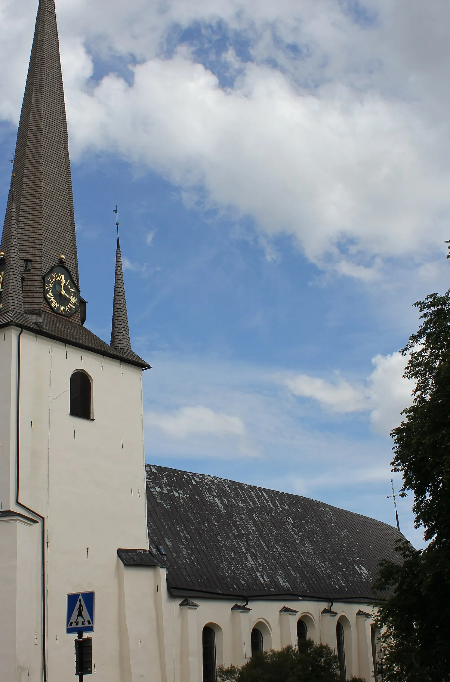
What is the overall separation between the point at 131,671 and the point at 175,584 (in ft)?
17.2

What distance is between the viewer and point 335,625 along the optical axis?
1831 inches

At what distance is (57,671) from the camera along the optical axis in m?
29.7

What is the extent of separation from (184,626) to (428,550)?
14.7 meters

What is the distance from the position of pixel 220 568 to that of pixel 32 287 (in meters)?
15.7

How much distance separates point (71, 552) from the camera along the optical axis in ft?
104

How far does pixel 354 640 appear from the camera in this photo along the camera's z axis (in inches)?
1918

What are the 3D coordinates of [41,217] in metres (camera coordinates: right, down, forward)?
(-7.75, -5.19, 36.99)

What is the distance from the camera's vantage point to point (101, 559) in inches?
1305

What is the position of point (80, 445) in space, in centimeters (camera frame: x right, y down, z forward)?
(-555, 402, 3373)

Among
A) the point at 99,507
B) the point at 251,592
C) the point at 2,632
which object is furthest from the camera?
the point at 251,592

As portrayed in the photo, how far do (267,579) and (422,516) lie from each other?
19.4m

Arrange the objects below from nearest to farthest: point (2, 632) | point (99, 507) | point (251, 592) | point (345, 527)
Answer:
point (2, 632) < point (99, 507) < point (251, 592) < point (345, 527)

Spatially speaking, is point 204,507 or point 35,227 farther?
point 204,507

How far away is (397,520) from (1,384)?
44238 millimetres

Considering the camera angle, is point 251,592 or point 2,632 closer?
point 2,632

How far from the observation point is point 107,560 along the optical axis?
33.4 m

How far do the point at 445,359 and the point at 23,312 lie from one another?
54.5ft

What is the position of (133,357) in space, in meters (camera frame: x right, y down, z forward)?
(-3.91, 0.70, 37.71)

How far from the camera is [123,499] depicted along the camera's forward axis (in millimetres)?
35067

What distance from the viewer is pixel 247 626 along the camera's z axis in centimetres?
3961

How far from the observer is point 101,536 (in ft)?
110

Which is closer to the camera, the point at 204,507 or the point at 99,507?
the point at 99,507
